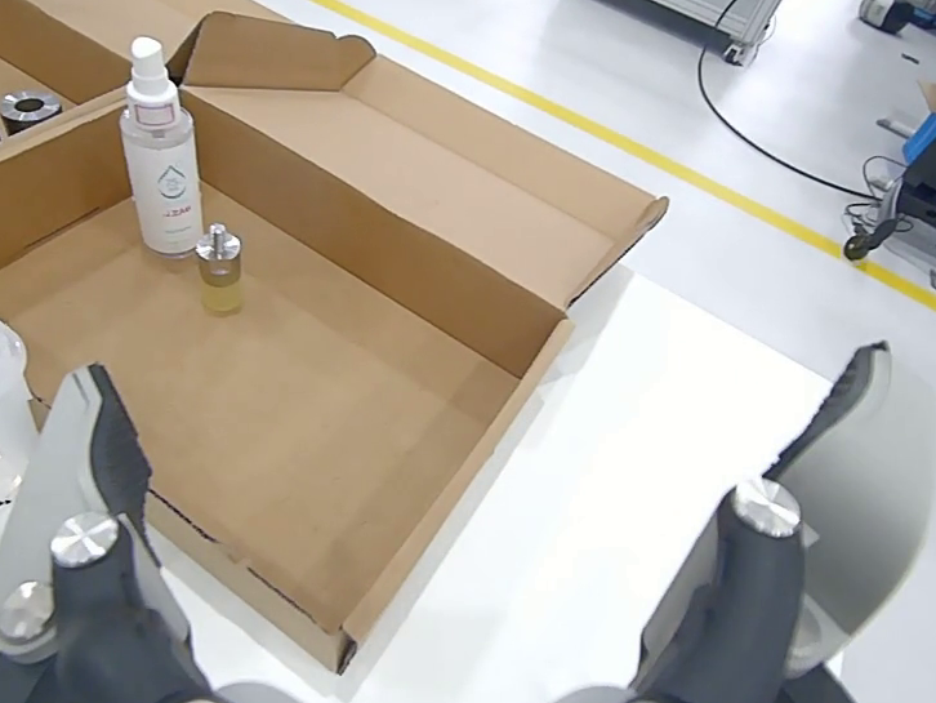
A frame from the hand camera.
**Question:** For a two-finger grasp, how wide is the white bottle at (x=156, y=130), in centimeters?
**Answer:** About 3.9 cm across.

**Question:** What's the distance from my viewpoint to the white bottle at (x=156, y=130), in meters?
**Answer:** It's roughly 0.351 m from the lens.

